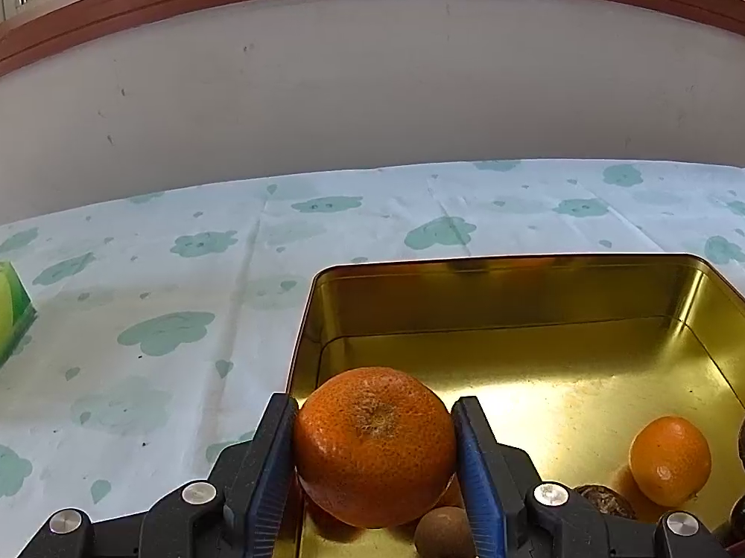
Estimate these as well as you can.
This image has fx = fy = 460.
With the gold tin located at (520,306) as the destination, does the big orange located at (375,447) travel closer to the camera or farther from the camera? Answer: farther
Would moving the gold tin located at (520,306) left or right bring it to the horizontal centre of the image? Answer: left
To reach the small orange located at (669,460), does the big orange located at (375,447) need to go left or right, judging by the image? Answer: right
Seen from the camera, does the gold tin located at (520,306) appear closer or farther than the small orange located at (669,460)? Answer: farther
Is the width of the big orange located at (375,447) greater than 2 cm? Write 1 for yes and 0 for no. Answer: 1
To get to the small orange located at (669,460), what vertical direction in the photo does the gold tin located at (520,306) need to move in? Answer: down
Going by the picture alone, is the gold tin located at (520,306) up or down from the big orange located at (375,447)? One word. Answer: up
